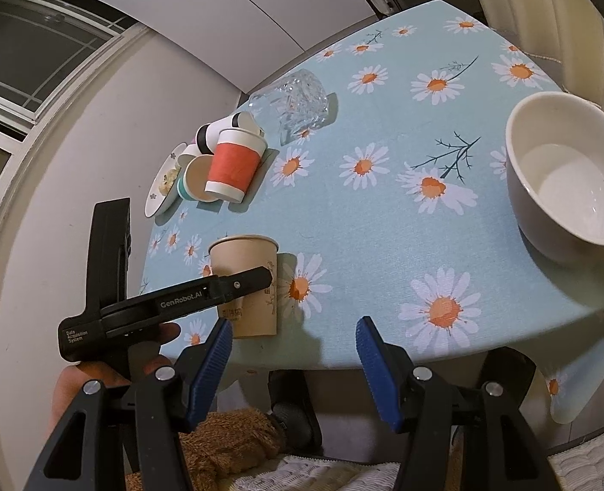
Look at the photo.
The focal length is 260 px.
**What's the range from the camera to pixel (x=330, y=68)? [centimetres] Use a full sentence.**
Pixel (x=330, y=68) sits 35.2 centimetres from the camera.

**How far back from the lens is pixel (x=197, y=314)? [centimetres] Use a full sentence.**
Pixel (x=197, y=314) is at a depth of 34.0 centimetres.

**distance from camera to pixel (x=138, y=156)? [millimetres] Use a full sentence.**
From where the picture was taken, pixel (x=138, y=156) is about 870 millimetres away.

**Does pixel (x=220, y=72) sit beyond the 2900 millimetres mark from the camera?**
Nope

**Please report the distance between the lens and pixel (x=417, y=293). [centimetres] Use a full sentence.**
Measured from the camera, pixel (x=417, y=293) is 17.6 centimetres away.

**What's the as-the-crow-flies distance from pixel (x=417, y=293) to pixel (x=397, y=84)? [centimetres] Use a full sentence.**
The distance from pixel (x=417, y=293) to pixel (x=397, y=84) is 24.1 centimetres.

